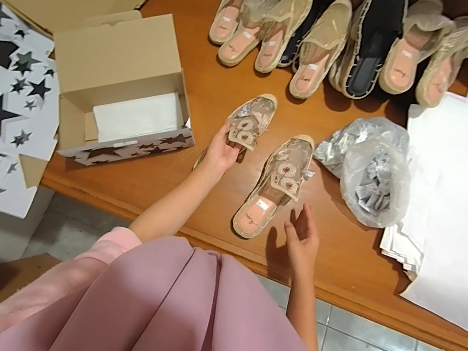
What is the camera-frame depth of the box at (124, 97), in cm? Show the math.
Edges: (124, 12), (124, 160)
Physical size across the view: about 36.4 cm
Apparent size = 160 - 12 = 148 px
Focal length: about 230 px
Depth = focal length * physical size / apparent size = 230 * 36.4 / 148 = 56.6 cm
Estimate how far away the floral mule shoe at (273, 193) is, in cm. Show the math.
Edges: (309, 136), (243, 238)
Physical size across the view: about 26.7 cm
Apparent size = sqrt((309 - 243)^2 + (238 - 136)^2) = 121 px
Depth = focal length * physical size / apparent size = 230 * 26.7 / 121 = 50.8 cm
